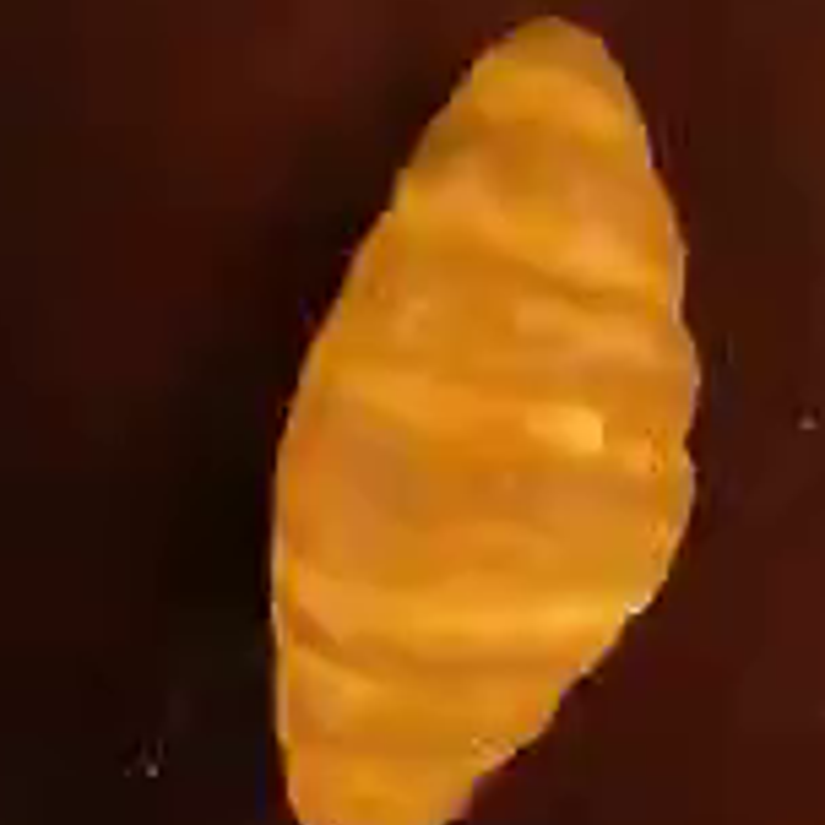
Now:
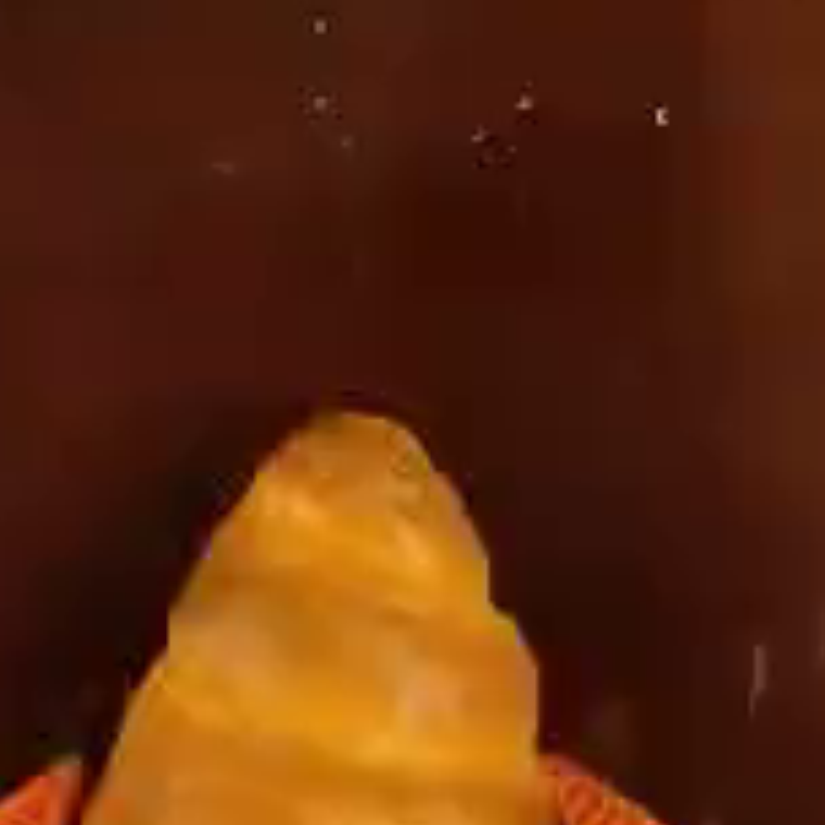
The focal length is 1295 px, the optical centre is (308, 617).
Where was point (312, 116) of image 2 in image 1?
out of view
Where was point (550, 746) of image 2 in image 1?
[690, 319]
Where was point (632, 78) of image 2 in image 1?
out of view
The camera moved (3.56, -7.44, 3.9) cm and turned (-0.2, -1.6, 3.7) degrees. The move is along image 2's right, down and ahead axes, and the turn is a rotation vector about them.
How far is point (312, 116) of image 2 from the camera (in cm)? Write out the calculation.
In image 1: out of view, so can't triangulate
Depth ≈ 16.9 cm
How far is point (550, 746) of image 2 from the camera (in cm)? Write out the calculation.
In image 1: (690, 319)
Lens distortion: small
Without the rotation = (690, 319) rotated by (0.2, 1.6, -3.7) degrees = (710, 286)
Parallax in y = 286 - 746 = -460 px
Pixels from centre = 286 - 617 = -331 px
Depth = (focal length · move down - pixels from centre · move ahead) / parallax = (1295 · (-7.44) - (-331) · 3.9) / (-460) = (-9634.8 - (-1290.9)) / (-460) = -8343.9 / (-460) = 18.1 cm
